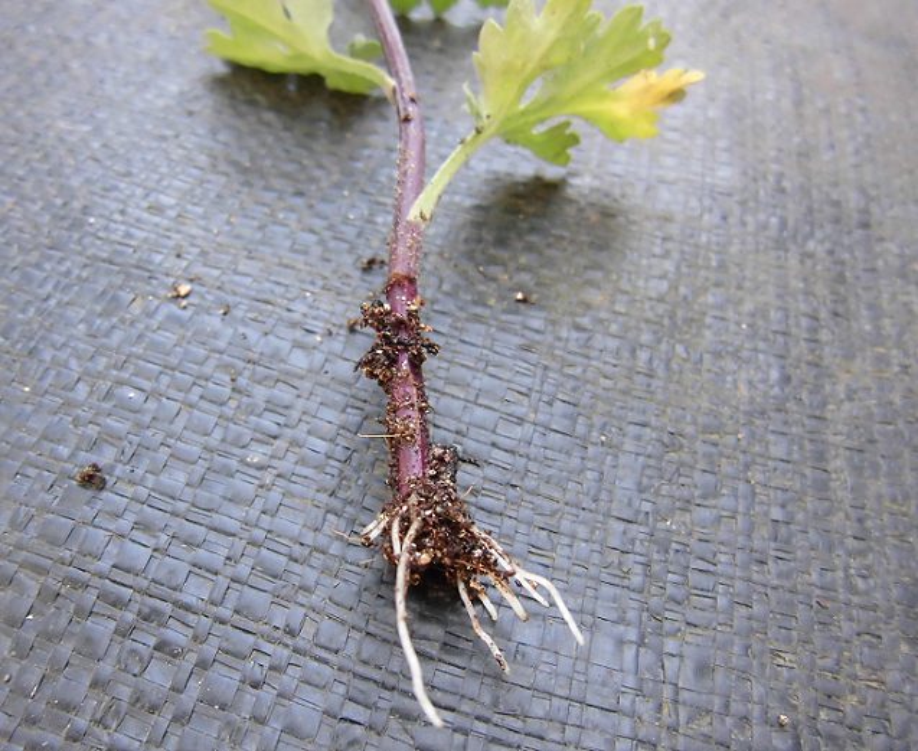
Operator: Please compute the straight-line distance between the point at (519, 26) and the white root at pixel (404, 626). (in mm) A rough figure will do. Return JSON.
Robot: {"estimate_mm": 73}
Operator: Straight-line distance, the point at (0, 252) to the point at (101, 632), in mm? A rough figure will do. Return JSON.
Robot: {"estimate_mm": 54}
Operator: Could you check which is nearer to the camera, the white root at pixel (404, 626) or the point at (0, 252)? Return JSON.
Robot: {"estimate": "white root at pixel (404, 626)"}
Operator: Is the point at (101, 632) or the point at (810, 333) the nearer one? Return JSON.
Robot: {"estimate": "point at (101, 632)"}
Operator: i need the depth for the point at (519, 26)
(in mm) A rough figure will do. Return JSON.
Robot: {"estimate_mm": 163}
